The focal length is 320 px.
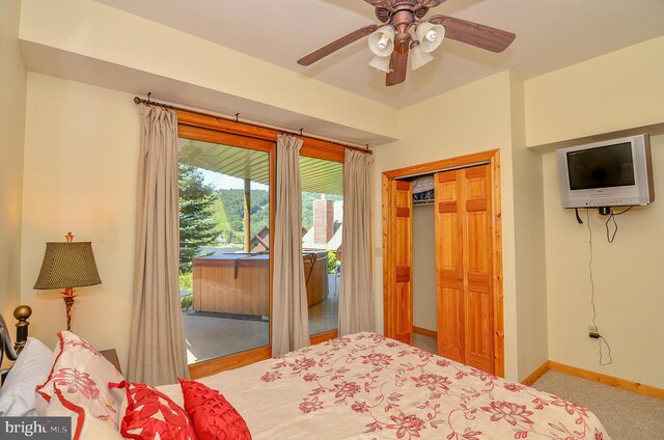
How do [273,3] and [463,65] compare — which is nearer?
[273,3]

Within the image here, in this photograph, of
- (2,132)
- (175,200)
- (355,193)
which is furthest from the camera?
(355,193)

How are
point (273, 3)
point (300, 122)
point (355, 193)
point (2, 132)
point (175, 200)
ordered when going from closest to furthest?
point (2, 132), point (273, 3), point (175, 200), point (300, 122), point (355, 193)

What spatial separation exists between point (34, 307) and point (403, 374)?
2.46 m

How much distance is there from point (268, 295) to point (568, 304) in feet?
10.2

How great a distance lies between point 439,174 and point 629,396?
2587mm

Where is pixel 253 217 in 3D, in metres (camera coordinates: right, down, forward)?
(-0.81, -0.03, 3.29)

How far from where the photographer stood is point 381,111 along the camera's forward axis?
12.5ft

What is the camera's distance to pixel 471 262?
10.8ft

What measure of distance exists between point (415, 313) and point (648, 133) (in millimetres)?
3271

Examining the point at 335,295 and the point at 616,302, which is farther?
the point at 335,295

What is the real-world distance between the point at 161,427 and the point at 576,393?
135 inches

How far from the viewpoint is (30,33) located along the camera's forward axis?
1.86m

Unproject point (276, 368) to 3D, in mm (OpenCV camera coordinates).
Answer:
(-333, 894, 1903)

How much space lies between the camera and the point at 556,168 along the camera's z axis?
11.0 ft

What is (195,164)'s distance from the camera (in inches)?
115

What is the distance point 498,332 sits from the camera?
299 cm

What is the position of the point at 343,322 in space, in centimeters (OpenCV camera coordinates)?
(14, 123, 382)

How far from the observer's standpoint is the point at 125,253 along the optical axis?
249 centimetres

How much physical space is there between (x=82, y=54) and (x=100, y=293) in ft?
5.41

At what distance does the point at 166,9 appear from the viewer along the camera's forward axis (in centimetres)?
219

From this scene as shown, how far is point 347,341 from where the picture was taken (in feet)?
7.66

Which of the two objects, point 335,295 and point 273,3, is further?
point 335,295
